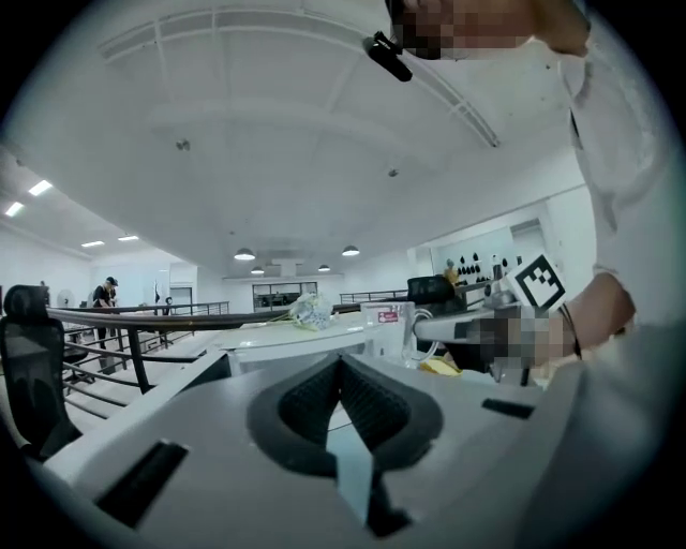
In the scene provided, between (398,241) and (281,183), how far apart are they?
3.591 m

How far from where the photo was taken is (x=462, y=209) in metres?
2.878

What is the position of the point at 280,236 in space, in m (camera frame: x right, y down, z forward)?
(-2.294, -1.385, 5.668)

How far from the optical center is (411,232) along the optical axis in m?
4.265

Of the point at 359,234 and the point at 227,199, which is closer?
the point at 227,199

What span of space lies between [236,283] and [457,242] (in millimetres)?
9229

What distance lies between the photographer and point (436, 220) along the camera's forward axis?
3.494 metres

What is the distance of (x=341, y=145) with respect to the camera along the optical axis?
2447 mm

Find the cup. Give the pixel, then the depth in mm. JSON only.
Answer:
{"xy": [388, 327], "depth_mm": 208}

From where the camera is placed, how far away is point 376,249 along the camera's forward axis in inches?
226.92

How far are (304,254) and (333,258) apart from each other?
1554mm

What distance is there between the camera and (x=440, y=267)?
5.395m

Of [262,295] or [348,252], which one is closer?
[348,252]

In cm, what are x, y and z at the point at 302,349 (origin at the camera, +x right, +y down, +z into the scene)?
(-7.5, 14.3, 28.6)

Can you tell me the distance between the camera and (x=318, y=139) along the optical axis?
7.487ft

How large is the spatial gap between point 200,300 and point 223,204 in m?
3.201

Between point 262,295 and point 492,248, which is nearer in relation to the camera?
point 492,248

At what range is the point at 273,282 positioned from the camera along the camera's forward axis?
25.258 feet
